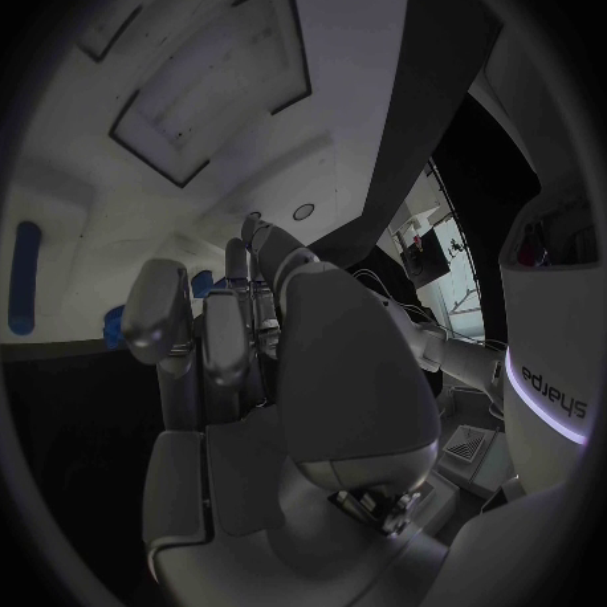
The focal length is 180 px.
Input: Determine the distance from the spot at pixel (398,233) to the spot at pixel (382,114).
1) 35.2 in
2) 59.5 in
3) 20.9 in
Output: 2)
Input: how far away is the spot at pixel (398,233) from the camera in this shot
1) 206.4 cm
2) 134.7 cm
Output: 2)
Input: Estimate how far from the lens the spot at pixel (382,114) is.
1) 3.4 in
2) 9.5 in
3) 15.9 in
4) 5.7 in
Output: 1)
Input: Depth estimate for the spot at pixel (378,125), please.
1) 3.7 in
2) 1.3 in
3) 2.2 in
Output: 1)
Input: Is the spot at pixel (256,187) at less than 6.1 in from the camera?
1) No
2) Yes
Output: 2)
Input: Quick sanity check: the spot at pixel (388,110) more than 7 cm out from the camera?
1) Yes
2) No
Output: 1)
